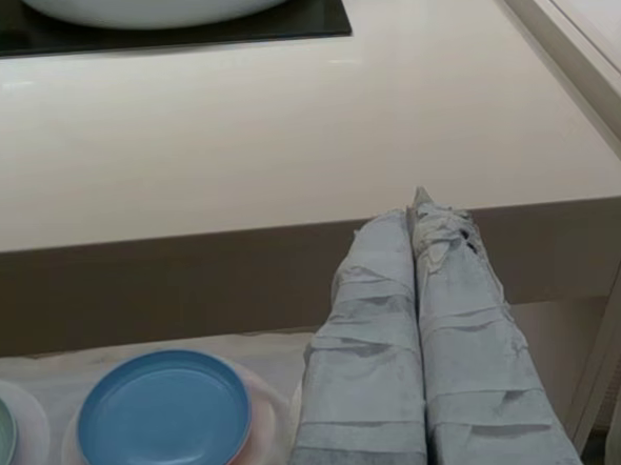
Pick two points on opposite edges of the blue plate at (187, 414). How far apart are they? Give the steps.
True size ≈ 18.7 cm
Edges: (81, 450), (246, 395)
Size in pixels = √((246 − 81)² + (450 − 395)²) = 174 px
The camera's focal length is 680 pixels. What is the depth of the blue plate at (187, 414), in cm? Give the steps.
Depth = focal length × true size ÷ size in pixels = 680 × 18.7 ÷ 174 = 73.1 cm
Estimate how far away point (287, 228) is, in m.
0.404
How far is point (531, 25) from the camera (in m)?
0.608
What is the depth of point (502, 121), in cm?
49.2
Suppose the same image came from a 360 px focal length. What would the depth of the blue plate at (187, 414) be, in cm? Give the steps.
Depth = focal length × true size ÷ size in pixels = 360 × 18.7 ÷ 174 = 38.7 cm
